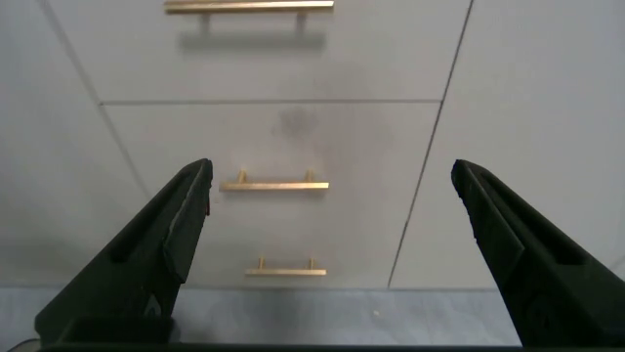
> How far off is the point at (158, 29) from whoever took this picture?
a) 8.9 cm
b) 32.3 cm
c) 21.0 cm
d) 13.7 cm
b
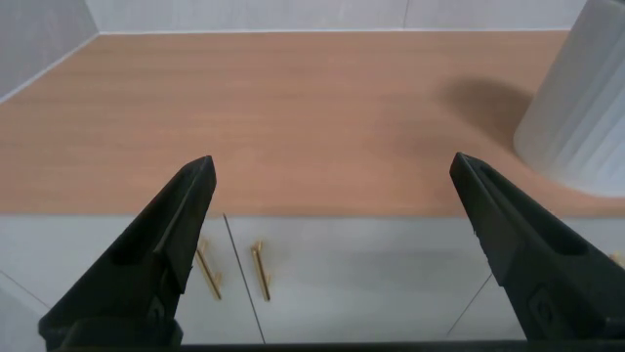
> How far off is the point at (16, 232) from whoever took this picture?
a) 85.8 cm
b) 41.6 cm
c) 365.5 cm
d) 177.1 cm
b
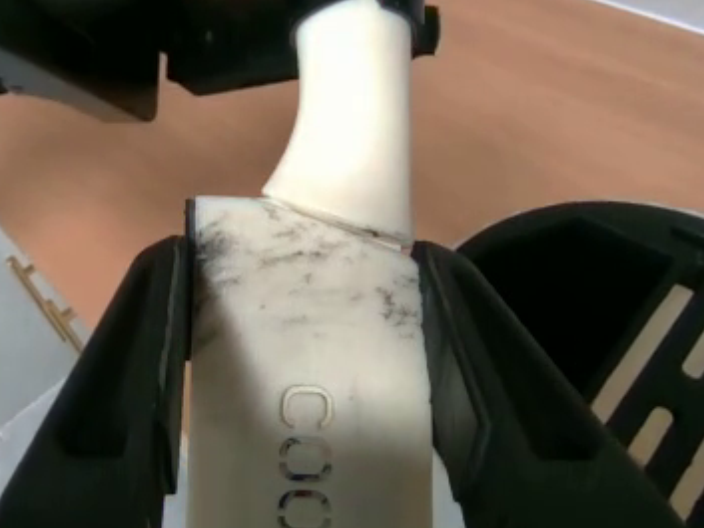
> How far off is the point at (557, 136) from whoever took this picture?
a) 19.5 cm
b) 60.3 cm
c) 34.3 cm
b
